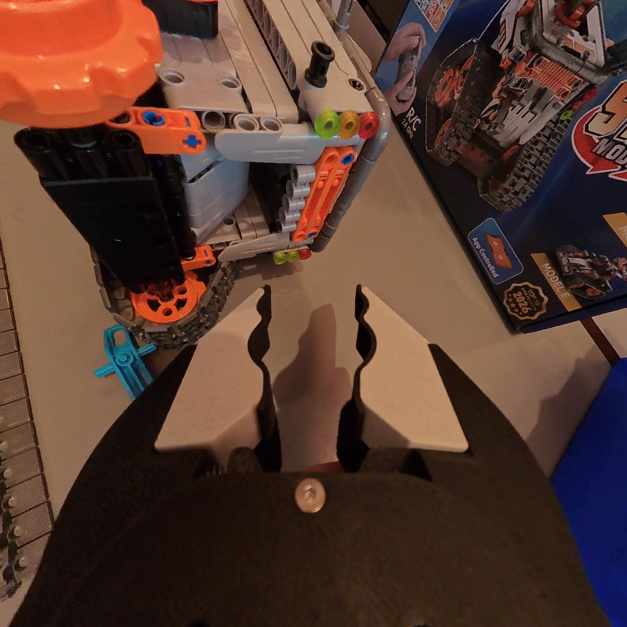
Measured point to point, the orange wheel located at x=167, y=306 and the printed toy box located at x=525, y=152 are 26 centimeters apart.
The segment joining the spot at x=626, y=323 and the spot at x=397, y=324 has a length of 35 centimeters.
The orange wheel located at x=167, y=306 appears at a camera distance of 13 centimeters.
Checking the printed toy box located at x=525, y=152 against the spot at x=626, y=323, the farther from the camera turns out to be the spot at x=626, y=323.
